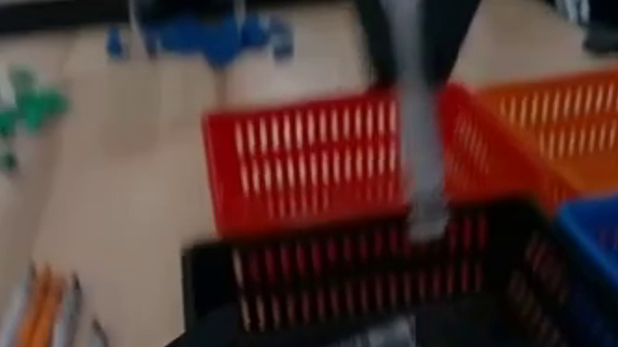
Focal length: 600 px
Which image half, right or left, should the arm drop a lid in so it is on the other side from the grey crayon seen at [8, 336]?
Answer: right
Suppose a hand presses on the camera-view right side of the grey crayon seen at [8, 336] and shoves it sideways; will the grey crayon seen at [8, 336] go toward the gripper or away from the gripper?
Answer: away from the gripper
